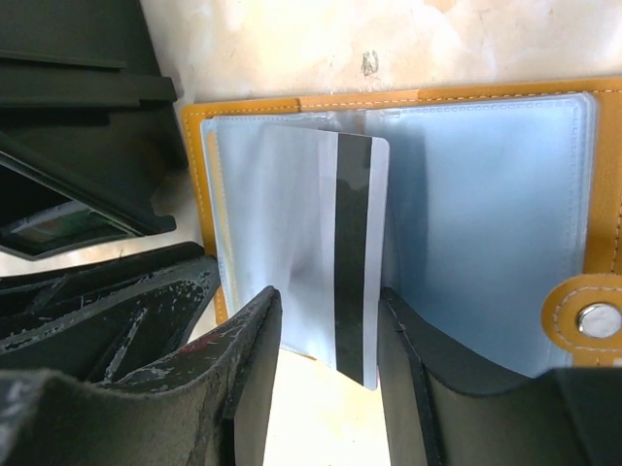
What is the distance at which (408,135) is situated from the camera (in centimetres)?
12.7

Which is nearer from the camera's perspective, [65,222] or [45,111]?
[45,111]

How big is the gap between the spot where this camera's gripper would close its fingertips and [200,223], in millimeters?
70

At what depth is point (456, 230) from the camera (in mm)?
124

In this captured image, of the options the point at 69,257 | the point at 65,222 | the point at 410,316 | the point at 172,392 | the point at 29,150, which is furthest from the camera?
the point at 69,257

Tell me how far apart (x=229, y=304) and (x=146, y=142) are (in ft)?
0.248

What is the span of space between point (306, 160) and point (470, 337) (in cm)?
7.8

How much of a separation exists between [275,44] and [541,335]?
13.1 centimetres

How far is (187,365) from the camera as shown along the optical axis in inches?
3.18

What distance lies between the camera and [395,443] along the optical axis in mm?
105

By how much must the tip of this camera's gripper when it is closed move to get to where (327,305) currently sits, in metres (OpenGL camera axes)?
(-0.001, -0.004, 0.000)

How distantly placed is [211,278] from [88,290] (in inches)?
1.78

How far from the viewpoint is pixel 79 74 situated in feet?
0.494

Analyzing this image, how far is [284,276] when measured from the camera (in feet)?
0.526

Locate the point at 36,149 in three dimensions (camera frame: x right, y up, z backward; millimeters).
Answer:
(-86, 26, -137)

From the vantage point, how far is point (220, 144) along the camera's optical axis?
167 millimetres

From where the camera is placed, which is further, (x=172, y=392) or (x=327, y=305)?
(x=327, y=305)

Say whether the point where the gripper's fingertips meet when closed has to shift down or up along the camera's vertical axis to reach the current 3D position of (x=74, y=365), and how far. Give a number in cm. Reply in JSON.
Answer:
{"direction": "down", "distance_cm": 2.3}

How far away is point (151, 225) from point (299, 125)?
69 mm

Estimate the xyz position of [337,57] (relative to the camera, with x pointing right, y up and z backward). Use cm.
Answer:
(0.9, 5.8, -14.0)

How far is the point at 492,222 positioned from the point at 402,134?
3.8 cm

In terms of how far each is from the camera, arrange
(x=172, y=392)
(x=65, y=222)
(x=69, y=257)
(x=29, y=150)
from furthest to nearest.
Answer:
(x=69, y=257) → (x=65, y=222) → (x=29, y=150) → (x=172, y=392)

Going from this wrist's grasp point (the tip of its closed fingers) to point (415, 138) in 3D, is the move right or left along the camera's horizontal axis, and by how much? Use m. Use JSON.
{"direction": "right", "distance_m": 0.025}

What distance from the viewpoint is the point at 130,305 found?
15.7cm

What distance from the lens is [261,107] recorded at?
0.161m

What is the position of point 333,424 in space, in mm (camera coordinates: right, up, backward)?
(10, -85, -185)
